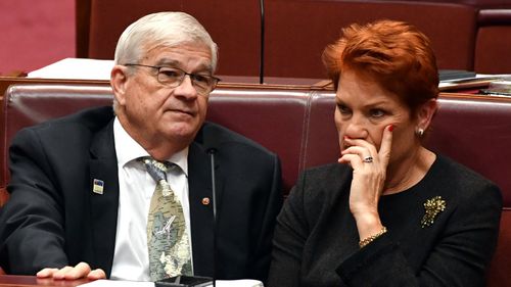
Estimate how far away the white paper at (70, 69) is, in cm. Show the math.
Endpoints: (27, 73), (110, 76)
True span ≈ 14.8 cm
Apparent span = √((110 − 27)² + (76 − 73)²) = 83 px
Focal length ≈ 4340 px
Distance = focal length × true span / apparent span = 4340 × 14.8 / 83 = 773.9 cm
